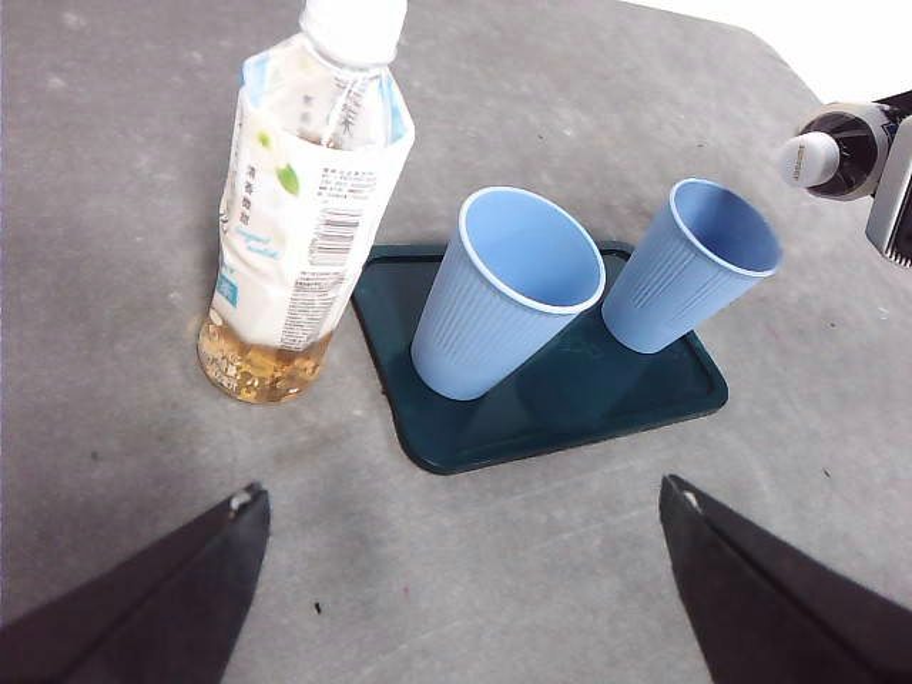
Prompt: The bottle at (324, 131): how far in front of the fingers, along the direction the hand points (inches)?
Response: 5.3

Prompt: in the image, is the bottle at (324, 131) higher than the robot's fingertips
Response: yes

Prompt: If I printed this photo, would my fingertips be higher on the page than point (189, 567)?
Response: yes

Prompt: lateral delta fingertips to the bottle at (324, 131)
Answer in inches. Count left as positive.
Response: 2.0

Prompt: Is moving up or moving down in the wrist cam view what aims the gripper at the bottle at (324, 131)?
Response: up

